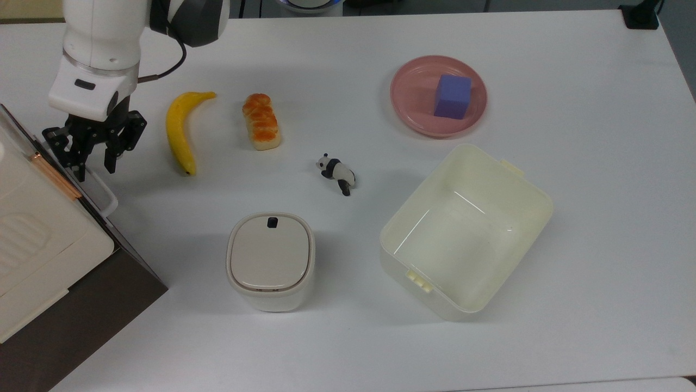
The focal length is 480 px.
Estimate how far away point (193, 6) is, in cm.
60.5
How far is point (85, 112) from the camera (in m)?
0.562
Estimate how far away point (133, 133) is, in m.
0.730
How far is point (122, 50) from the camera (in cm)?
57.0
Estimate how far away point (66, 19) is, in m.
0.540
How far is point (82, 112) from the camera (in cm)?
56.2
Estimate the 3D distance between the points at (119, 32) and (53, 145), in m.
0.202
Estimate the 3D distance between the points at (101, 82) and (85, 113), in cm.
4.3
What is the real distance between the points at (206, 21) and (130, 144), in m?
0.243
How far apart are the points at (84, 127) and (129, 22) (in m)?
0.188
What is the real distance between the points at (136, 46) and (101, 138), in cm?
17.3
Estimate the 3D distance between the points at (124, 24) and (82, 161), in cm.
25.1
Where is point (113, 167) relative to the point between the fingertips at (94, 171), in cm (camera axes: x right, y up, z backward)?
2.7, 0.6, -0.7
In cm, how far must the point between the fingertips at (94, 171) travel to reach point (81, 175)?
3.1
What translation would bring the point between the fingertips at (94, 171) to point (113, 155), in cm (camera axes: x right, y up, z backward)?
3.4, 2.4, 1.0
